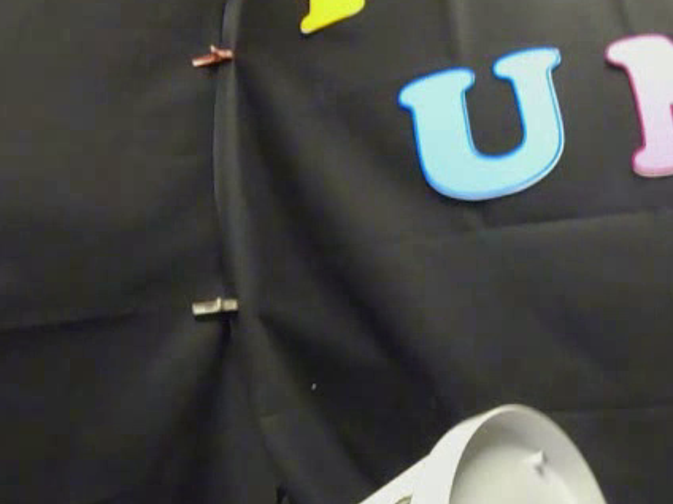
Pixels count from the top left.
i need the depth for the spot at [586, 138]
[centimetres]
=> About 83.3 cm.
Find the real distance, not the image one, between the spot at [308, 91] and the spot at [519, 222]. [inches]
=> About 24.9 in.
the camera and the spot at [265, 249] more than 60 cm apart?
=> Yep.
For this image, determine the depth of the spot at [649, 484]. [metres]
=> About 0.717 m.
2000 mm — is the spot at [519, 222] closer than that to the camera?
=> Yep.
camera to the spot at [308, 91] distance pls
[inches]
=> About 46.9 in.
